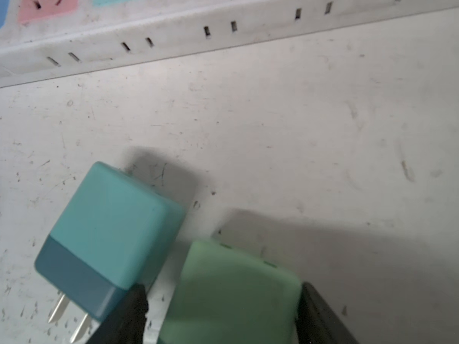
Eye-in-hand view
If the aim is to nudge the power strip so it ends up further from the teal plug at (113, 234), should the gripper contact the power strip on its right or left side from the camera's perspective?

left

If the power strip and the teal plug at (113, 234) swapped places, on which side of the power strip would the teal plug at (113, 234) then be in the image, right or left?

right

